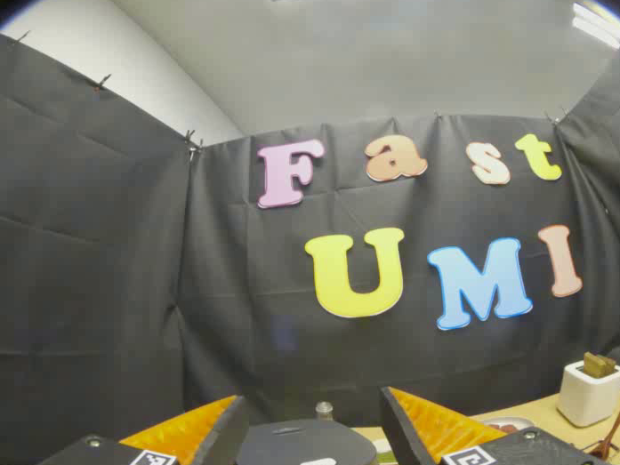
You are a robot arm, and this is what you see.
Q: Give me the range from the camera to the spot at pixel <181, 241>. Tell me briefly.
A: Roughly 115 cm from the viewpoint.
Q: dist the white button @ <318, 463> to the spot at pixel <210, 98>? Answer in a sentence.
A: My estimate is 311 cm.
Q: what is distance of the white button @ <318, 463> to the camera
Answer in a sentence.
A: I'd say 28 cm.
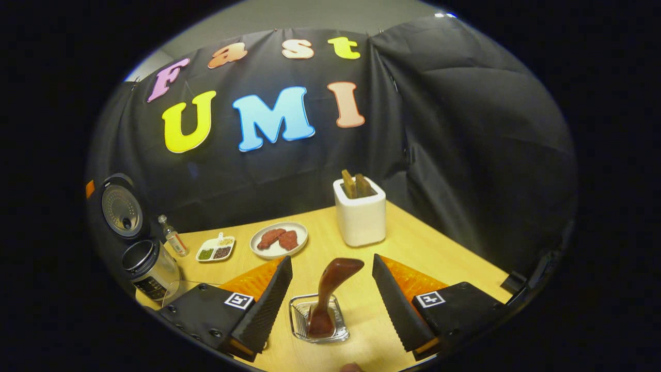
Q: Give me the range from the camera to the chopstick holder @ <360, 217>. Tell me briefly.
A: Roughly 39 cm from the viewpoint.
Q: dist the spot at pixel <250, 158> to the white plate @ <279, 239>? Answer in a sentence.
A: My estimate is 45 cm.
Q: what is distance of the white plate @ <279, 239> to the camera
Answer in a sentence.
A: I'd say 51 cm.
